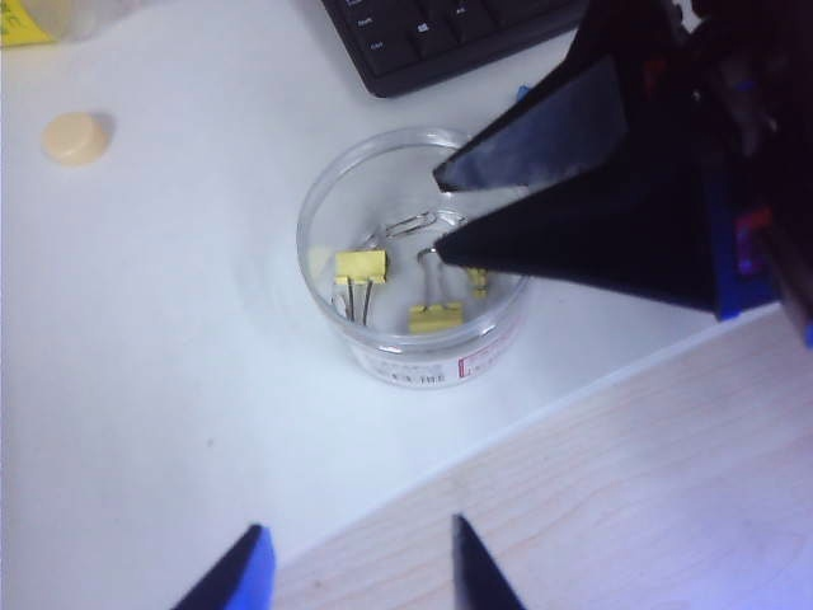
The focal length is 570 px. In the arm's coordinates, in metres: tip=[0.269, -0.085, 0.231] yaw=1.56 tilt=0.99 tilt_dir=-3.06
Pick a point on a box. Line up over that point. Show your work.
Box: pixel (315, 219)
Spot straight below the gripper: (448, 585)
Error right in the picture: about -0.048 m
Error up in the picture: about 0.134 m
Picture right, in the arm's axes = (cos(yaw), sin(yaw)) = (cos(1.56), sin(1.56)) = (0.011, 1.000)
Picture up, in the arm's axes = (-sin(yaw), cos(yaw)) = (-1.000, 0.011)
Move = error right * picture right + error up * picture up = -0.048 * (0.011, 1.000) + 0.134 * (-1.000, 0.011) = (-0.135, -0.047) m
Target = tip + move = (0.269, -0.085) + (-0.135, -0.047) = (0.134, -0.132) m
Distance to move = sqrt((-0.135)^2 + (-0.047)^2) = 0.143 m
Lined up before moving (within 0.02 m)? 0.143 >= 0.02, so no
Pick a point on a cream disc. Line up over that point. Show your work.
Cream disc: pixel (74, 136)
Spot straight below the gripper: (448, 585)
Error right in the picture: about -0.211 m
Error up in the picture: about 0.226 m
Picture right, in the arm's axes = (cos(yaw), sin(yaw)) = (cos(1.56), sin(1.56)) = (0.011, 1.000)
Picture up, in the arm's axes = (-sin(yaw), cos(yaw)) = (-1.000, 0.011)
Move = error right * picture right + error up * picture up = -0.211 * (0.011, 1.000) + 0.226 * (-1.000, 0.011) = (-0.228, -0.209) m
Target = tip + move = (0.269, -0.085) + (-0.228, -0.209) = (0.041, -0.294) m
Distance to move = sqrt((-0.228)^2 + (-0.209)^2) = 0.309 m
Lined up before moving (within 0.02 m)? 0.309 >= 0.02, so no
